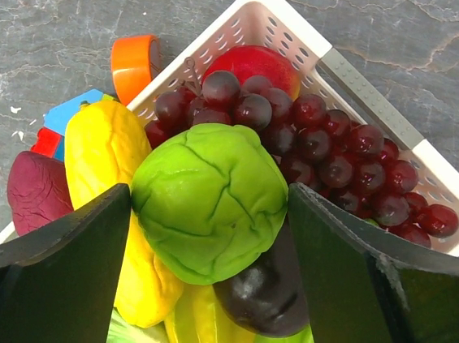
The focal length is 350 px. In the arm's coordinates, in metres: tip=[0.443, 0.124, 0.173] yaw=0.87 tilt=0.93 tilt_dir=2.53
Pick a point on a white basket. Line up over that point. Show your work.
White basket: pixel (261, 22)
Going straight down, the gripper lands at: (209, 188)
Gap right in the picture: about 0.025 m
Gap up in the picture: about 0.110 m
Picture right, in the arm's axes = (cos(yaw), sin(yaw)) = (cos(0.87), sin(0.87)) = (0.645, 0.764)
Picture up, in the arm's axes = (-sin(yaw), cos(yaw)) = (-0.764, 0.645)
Move = gap right * picture right + gap up * picture up = 0.025 * (0.645, 0.764) + 0.110 * (-0.764, 0.645) = (-0.068, 0.090) m
New position = tip + move = (0.443, 0.124) + (-0.068, 0.090) = (0.375, 0.214) m
Length of the move = sqrt((-0.068)^2 + 0.090^2) = 0.113 m
Lined up before the move (within 0.02 m)? 0.113 >= 0.02, so no
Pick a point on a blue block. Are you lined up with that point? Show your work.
Blue block: pixel (58, 117)
Going straight down, the gripper lands at: (209, 188)
Gap right in the picture: about -0.144 m
Gap up in the picture: about 0.048 m
Picture right, in the arm's axes = (cos(yaw), sin(yaw)) = (cos(0.87), sin(0.87)) = (0.645, 0.764)
Picture up, in the arm's axes = (-sin(yaw), cos(yaw)) = (-0.764, 0.645)
Move = gap right * picture right + gap up * picture up = -0.144 * (0.645, 0.764) + 0.048 * (-0.764, 0.645) = (-0.130, -0.079) m
New position = tip + move = (0.443, 0.124) + (-0.130, -0.079) = (0.313, 0.045) m
Length of the move = sqrt((-0.130)^2 + (-0.079)^2) = 0.152 m
Lined up (within 0.02 m)? 0.152 >= 0.02, so no
